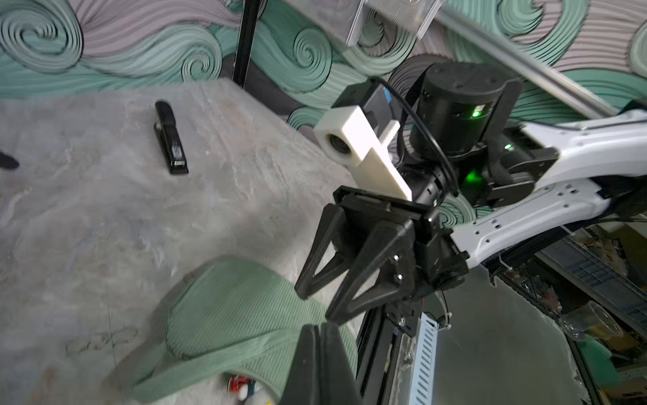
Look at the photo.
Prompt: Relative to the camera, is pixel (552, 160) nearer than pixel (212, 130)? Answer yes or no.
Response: Yes

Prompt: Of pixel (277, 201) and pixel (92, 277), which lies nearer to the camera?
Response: Pixel (92, 277)

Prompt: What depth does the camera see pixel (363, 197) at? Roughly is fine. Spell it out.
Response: Two hundred six millimetres

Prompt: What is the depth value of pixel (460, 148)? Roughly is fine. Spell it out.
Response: Two hundred eight millimetres

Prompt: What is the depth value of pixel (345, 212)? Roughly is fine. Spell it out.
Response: Two hundred five millimetres

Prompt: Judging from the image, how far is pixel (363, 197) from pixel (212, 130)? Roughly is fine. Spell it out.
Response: Five hundred fifteen millimetres

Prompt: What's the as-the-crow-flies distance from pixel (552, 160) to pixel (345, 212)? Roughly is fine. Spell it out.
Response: Two hundred twenty-four millimetres

